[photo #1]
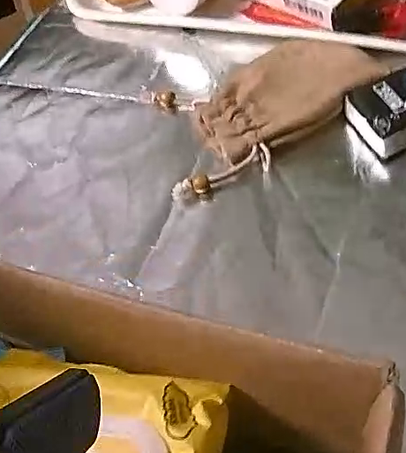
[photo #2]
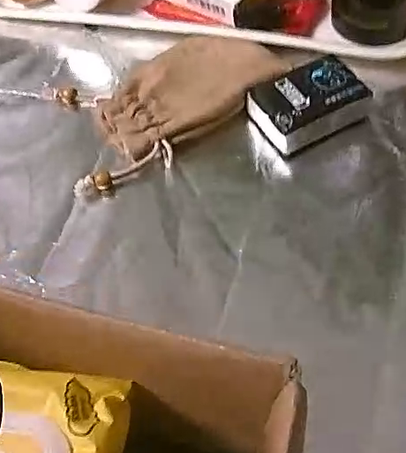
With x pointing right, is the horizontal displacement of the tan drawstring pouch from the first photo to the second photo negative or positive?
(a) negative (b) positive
(a)
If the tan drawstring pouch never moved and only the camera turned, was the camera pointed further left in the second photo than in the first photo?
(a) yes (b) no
(b)
